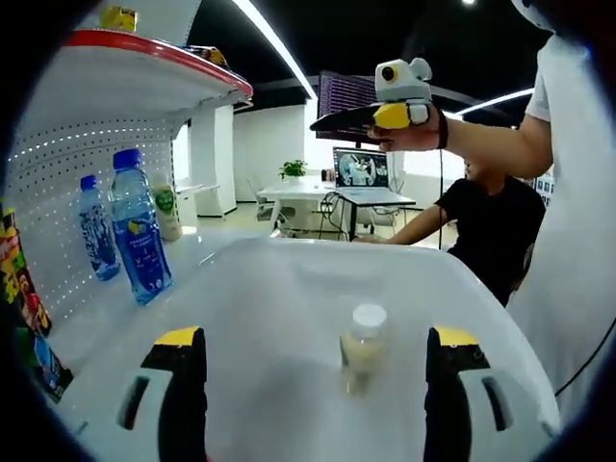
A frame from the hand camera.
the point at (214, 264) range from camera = 0.2 m
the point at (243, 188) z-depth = 4.8 m
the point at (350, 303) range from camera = 0.3 m
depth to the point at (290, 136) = 4.3 m
